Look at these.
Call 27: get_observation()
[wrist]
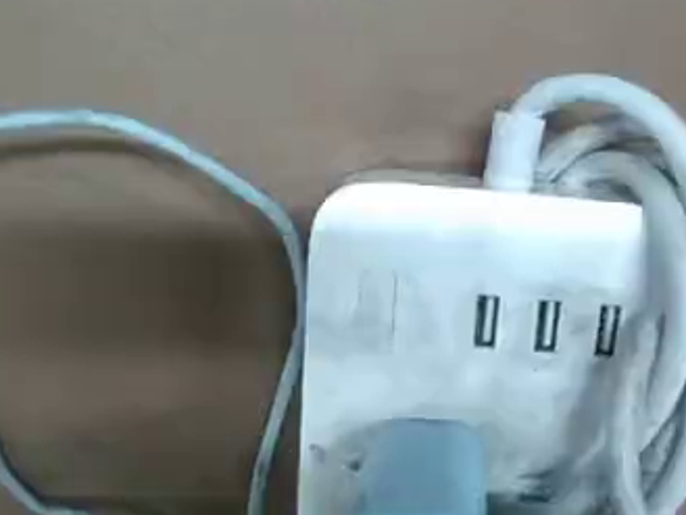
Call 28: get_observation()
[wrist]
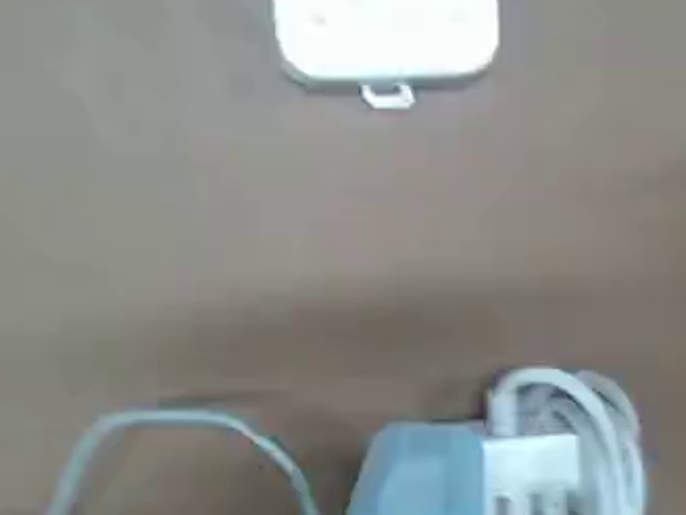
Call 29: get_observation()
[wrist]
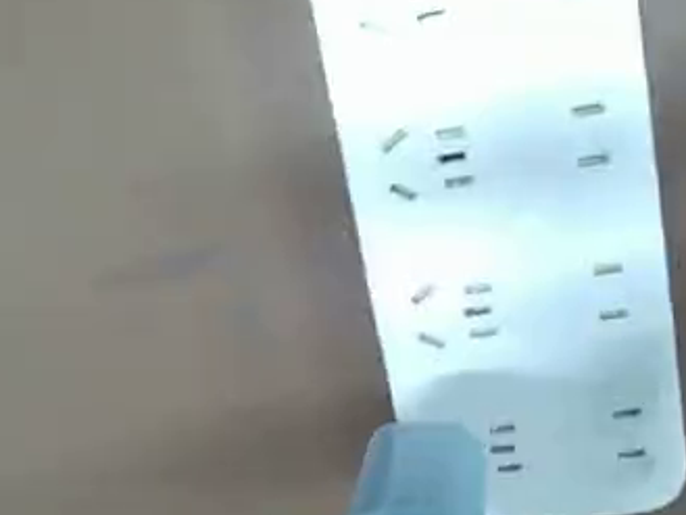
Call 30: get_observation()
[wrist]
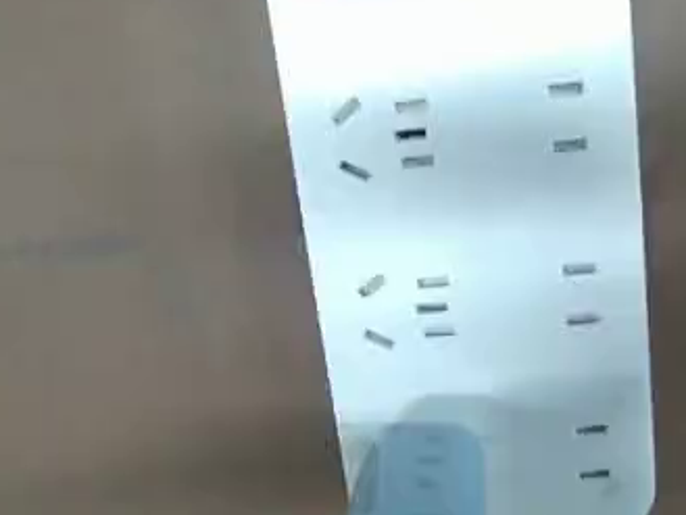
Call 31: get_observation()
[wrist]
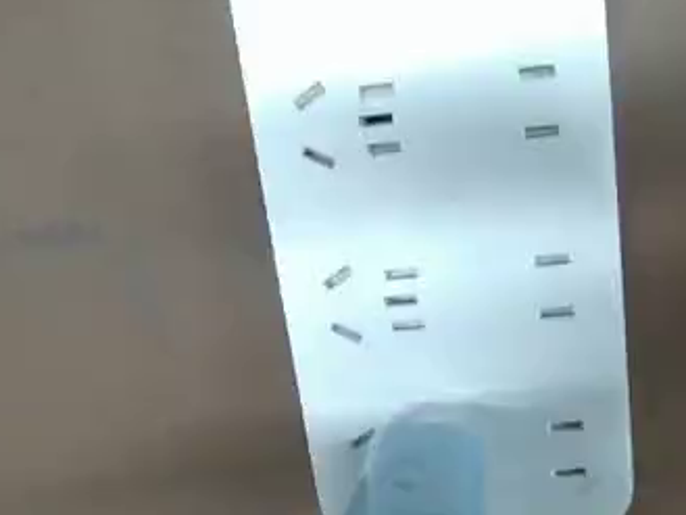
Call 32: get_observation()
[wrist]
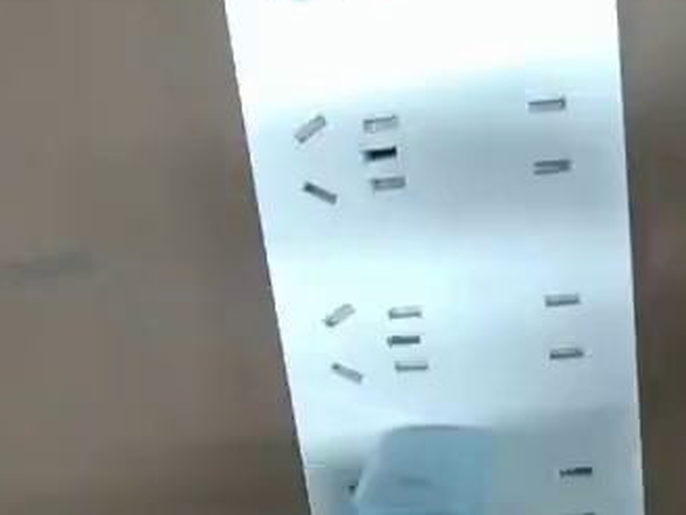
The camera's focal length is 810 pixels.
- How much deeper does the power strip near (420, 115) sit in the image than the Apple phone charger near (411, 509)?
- 3.8cm behind.
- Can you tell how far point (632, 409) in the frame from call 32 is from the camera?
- It's roughly 17.3cm from the lens.
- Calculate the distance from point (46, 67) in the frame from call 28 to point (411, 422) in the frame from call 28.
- That's roughly 19.5cm.
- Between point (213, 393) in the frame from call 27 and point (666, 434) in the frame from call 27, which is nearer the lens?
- Going with point (666, 434) in the frame from call 27.
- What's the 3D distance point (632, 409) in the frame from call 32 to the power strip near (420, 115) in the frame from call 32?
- Just about 8.0cm.
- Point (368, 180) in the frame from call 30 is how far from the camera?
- Looks like 19.2cm.
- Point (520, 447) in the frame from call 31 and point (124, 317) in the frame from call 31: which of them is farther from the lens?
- Point (124, 317) in the frame from call 31 is further away.
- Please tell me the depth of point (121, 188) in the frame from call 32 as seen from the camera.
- Roughly 21.1cm.
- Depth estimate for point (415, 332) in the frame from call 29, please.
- It's about 22.2cm away.
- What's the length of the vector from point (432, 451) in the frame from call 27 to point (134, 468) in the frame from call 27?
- Roughly 8.6cm.
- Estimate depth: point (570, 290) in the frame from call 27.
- Point (570, 290) in the frame from call 27 sits about 17.3cm away.
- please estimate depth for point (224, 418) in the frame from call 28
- 33.5cm or so.
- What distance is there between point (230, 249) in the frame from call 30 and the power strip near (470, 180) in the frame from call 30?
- 7.3cm or so.
